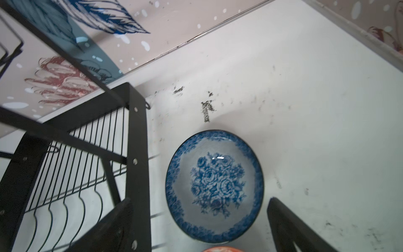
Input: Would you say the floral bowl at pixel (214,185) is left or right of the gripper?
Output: Right.
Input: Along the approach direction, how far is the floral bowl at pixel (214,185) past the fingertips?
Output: 3.5 in.
